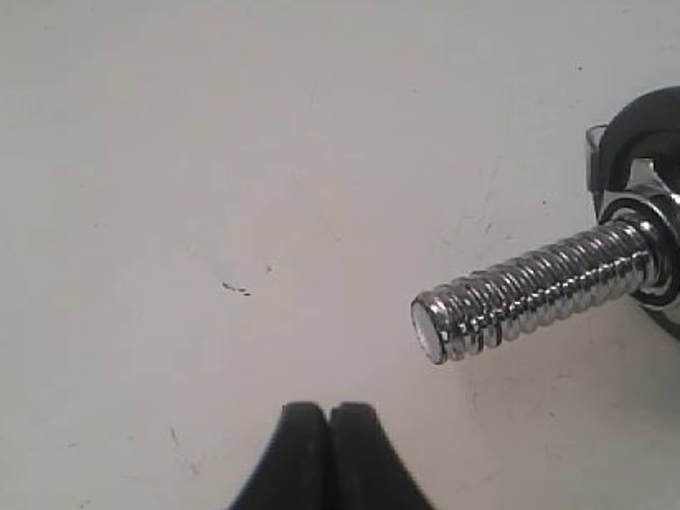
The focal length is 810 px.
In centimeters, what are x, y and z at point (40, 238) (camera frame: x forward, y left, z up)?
(35.0, 13.0, 0.7)

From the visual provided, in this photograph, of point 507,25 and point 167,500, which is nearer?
point 167,500

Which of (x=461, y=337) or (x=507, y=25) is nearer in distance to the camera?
(x=461, y=337)

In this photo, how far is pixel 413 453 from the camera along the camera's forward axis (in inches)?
10.36

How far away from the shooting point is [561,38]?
1.477 ft

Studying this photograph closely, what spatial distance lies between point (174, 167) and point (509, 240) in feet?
0.525

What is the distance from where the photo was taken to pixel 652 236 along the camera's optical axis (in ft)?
0.837

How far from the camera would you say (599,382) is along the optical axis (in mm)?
280

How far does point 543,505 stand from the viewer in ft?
0.813

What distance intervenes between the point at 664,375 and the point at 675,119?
8.7cm

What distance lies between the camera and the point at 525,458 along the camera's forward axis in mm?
260

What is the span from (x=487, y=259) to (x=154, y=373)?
0.449 ft

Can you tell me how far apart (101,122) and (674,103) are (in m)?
0.277

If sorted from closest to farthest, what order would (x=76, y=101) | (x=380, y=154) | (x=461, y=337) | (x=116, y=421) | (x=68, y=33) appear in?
(x=461, y=337), (x=116, y=421), (x=380, y=154), (x=76, y=101), (x=68, y=33)

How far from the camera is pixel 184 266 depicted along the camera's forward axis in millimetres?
332

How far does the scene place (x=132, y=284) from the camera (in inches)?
12.85

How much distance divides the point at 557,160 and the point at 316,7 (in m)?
0.199

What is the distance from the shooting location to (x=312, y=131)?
40.0 cm

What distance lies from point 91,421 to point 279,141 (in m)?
0.171

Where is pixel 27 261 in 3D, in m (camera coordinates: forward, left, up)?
(0.340, 0.132, -0.003)

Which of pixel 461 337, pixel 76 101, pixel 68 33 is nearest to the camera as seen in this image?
pixel 461 337

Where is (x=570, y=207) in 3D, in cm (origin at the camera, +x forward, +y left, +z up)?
(34.7, -9.7, 2.0)
